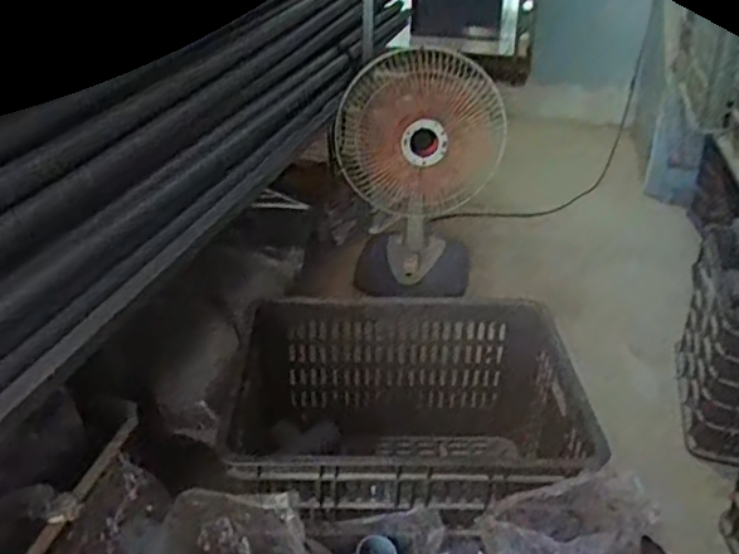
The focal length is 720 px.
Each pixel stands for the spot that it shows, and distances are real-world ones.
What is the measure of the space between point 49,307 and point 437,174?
3.700ft

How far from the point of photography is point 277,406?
1171 millimetres

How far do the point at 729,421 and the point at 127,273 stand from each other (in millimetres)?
962

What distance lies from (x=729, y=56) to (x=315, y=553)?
1.339 m

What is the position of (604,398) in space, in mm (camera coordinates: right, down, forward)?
(512, 264, 1576)

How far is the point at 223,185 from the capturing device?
1074 mm

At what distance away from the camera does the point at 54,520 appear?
737 millimetres

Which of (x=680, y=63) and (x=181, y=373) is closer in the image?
(x=181, y=373)

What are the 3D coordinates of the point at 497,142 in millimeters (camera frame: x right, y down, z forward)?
(286, -299, 1614)

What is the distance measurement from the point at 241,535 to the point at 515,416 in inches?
22.19

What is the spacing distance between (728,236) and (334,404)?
31.54 inches

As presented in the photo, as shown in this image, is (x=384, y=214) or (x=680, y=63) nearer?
(x=384, y=214)

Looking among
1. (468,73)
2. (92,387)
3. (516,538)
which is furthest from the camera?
(468,73)

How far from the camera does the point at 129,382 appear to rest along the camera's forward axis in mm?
974

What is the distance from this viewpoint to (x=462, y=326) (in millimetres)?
1131

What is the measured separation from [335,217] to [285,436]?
827mm

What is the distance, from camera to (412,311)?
1.121 m

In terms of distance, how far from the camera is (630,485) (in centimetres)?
82.9

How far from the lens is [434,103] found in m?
1.614

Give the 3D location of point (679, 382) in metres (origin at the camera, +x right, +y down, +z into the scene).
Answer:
(0.602, 0.204, 1.409)

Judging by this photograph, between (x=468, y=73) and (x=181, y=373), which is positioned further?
(x=468, y=73)

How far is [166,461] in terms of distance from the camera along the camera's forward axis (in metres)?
0.970

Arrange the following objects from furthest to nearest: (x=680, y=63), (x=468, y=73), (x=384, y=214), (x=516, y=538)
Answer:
(x=680, y=63) → (x=384, y=214) → (x=468, y=73) → (x=516, y=538)
